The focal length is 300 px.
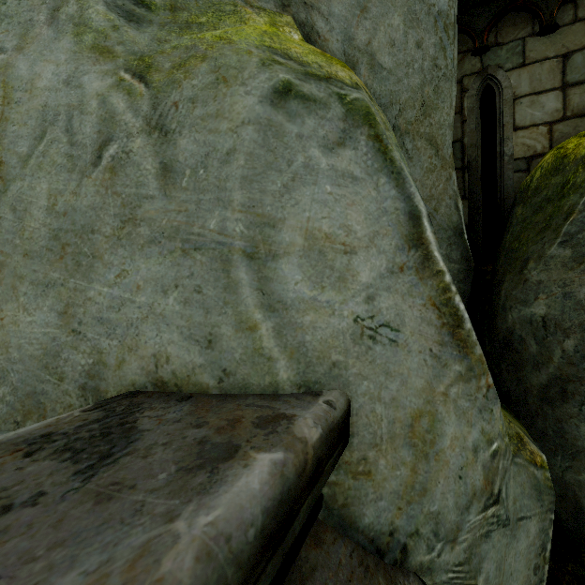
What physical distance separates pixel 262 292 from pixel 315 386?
37 cm

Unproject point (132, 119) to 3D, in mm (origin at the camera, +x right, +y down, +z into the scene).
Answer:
(-618, -668, 1151)

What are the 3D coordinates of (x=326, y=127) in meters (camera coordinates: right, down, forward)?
(0.13, -0.64, 1.15)

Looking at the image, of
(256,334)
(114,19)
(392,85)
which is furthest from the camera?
(392,85)

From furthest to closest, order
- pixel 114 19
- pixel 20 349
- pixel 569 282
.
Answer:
pixel 569 282 > pixel 114 19 > pixel 20 349

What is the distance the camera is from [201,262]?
108 centimetres

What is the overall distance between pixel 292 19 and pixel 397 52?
72 cm

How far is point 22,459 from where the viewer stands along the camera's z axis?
0.63 m

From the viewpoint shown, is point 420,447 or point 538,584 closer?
point 420,447

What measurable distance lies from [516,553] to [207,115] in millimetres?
2206

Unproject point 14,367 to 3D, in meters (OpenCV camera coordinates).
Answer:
(-1.02, 0.27, 1.10)

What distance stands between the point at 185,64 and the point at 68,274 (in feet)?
3.11

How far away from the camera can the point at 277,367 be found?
3.31 feet

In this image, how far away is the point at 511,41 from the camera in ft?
9.60

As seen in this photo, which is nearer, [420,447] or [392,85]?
[420,447]

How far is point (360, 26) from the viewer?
1.72 meters

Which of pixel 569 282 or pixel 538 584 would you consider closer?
pixel 538 584

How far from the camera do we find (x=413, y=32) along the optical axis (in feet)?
6.09

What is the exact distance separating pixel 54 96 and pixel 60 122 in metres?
0.13

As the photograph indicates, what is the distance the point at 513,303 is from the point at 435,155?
3.73 ft

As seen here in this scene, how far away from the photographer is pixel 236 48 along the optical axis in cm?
118

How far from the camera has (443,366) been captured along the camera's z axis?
1.16 m

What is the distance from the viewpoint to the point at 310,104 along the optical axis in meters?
1.14
